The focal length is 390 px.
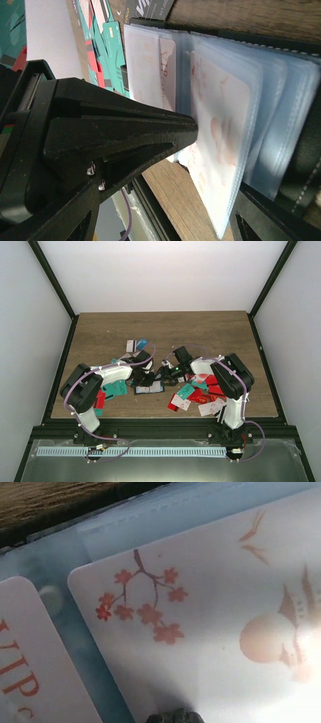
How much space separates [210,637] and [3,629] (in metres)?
0.04

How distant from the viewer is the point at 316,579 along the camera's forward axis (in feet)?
0.26

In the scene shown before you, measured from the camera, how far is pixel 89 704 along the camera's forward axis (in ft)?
0.26

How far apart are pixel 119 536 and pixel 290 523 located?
34 millimetres

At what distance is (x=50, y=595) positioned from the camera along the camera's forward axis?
3.00 inches

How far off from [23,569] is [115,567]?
0.67 inches

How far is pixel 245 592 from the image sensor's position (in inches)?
3.16

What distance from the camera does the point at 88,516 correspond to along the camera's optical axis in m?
0.08

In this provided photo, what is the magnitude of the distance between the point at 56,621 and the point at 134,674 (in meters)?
0.02

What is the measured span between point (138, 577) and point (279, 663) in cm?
3.8

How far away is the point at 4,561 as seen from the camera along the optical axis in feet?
0.24

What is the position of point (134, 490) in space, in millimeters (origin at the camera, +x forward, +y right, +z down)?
(82, -6, -24)

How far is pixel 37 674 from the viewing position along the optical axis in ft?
0.24

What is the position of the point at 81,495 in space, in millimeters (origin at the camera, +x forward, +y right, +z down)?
(79, -16, -22)

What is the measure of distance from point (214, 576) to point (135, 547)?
1.7 cm

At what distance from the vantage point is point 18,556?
7.3cm

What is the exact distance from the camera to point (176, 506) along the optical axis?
0.07m

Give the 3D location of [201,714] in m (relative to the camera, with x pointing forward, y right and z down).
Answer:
(0.093, 0.010, 0.027)
